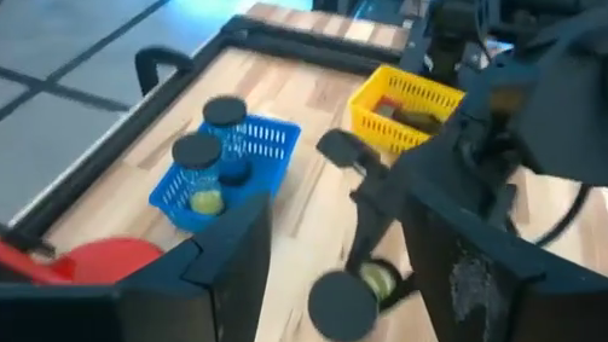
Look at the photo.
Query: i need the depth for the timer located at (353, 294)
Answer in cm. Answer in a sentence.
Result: It's 25.6 centimeters away.
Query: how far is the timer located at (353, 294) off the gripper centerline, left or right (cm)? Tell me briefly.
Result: Maybe 2.1 centimeters to the right.
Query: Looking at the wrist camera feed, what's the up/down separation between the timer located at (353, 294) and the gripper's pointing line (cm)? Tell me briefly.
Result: About 13.1 centimeters down.
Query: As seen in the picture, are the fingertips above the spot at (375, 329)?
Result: Yes.
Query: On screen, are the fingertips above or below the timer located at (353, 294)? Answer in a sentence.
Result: In the photo, the fingertips are above the timer located at (353, 294).
